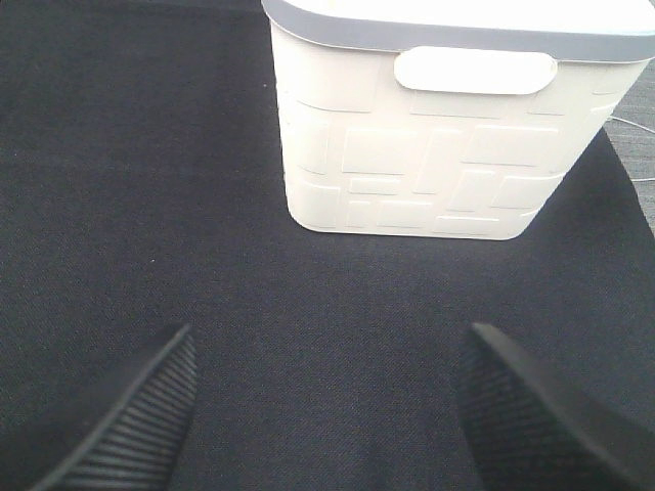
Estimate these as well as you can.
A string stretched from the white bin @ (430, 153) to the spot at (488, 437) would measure 10.6 inches.
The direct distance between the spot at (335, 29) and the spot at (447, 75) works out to 2.7 inches.
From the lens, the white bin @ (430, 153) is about 13.9 inches away.
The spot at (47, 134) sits 19.7 inches from the camera.
